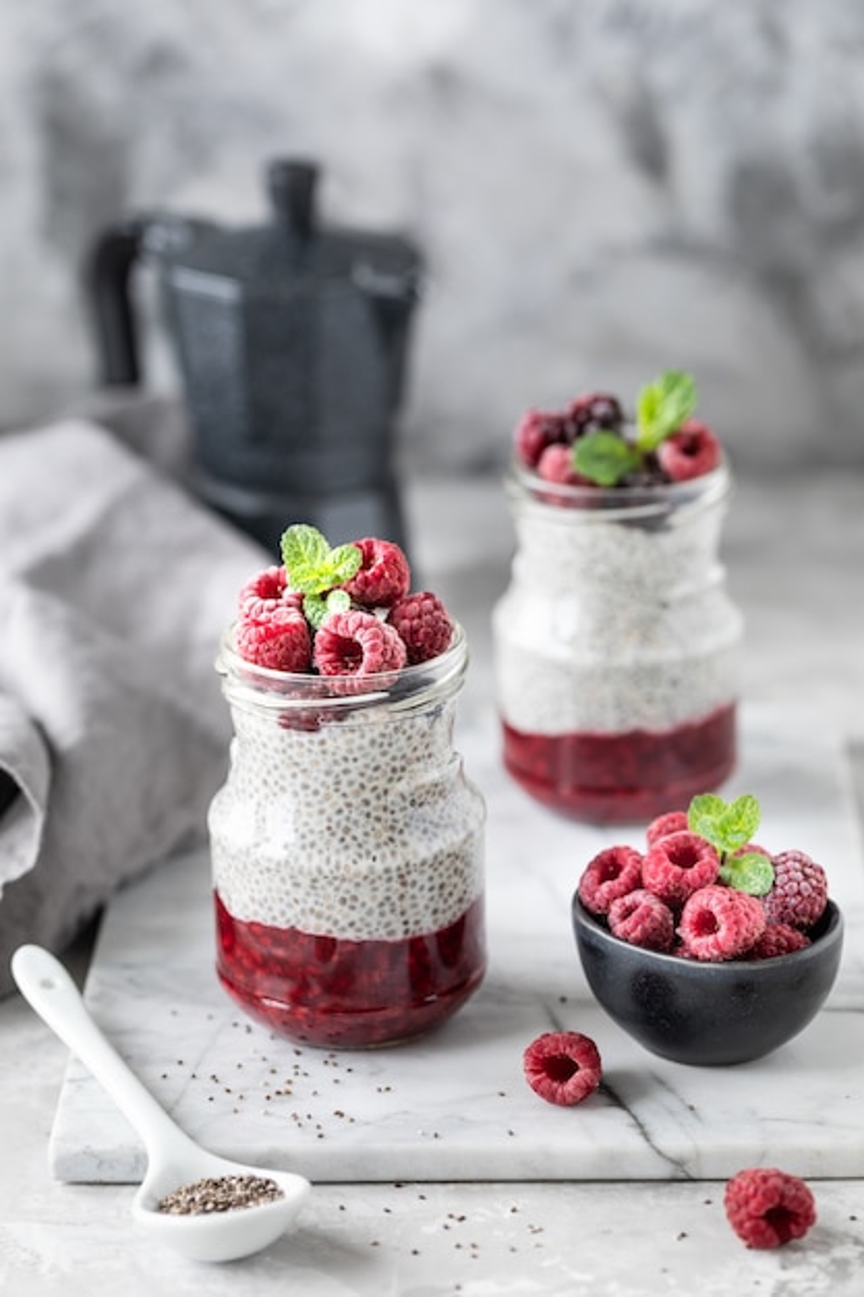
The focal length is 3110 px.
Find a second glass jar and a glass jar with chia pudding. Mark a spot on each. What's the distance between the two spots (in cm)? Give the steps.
Second glass jar: pixel (618, 647), depth ≈ 98.7 cm
Glass jar with chia pudding: pixel (347, 848), depth ≈ 85.8 cm
Difference in the image plane ≈ 10.0 cm
Depth difference = 98.7 - 85.8 = 12.9 cm
Distance = sqrt(difference in the image plane^2 + depth difference^2) = sqrt(10.0^2 + 12.9^2) = 16.3 cm
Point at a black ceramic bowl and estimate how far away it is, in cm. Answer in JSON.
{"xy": [709, 993], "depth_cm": 83.6}
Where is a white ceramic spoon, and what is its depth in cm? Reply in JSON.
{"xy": [158, 1132], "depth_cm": 82.7}
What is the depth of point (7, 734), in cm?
94.1
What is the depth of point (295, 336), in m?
1.125
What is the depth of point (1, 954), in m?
0.917
